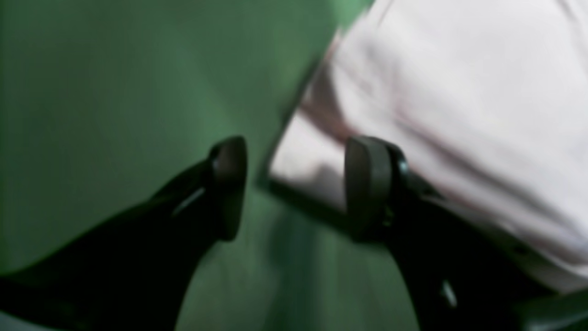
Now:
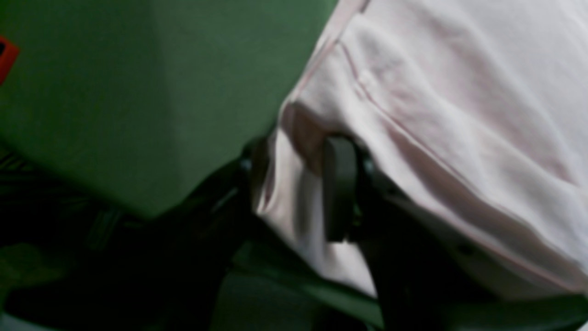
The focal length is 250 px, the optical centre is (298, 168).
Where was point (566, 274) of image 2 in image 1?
out of view
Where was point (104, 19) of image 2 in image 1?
out of view
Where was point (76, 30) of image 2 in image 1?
out of view
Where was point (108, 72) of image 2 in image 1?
out of view
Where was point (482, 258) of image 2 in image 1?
on the gripper
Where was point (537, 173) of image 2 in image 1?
out of view
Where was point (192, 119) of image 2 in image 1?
out of view
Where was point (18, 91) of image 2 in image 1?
out of view
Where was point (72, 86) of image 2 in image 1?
out of view
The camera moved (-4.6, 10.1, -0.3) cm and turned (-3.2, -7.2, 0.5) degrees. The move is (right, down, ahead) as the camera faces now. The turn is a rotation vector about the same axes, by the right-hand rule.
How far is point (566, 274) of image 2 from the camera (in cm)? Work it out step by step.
Same point in image 1: out of view, so can't triangulate
Depth ~ 12.5 cm
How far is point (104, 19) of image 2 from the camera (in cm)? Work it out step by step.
Same point in image 1: out of view, so can't triangulate
Depth ~ 13.1 cm
